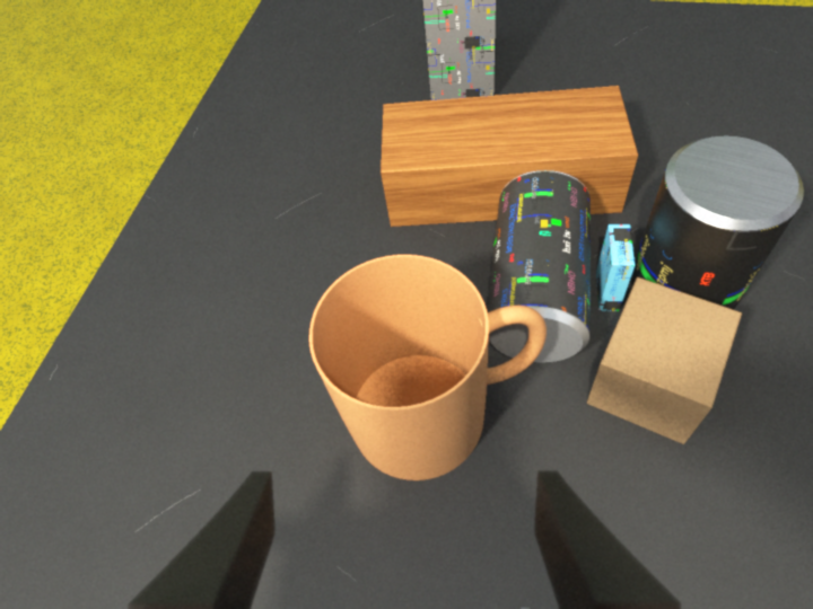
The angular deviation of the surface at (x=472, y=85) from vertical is 0 degrees.
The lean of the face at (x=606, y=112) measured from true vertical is 90 degrees.
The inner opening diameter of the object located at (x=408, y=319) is 9 cm.
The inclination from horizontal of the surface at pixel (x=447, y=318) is 89 degrees.
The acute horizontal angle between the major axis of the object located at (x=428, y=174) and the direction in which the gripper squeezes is 0 degrees.
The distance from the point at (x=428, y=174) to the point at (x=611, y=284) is 15 cm.
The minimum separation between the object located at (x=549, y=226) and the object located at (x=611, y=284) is 1 cm.
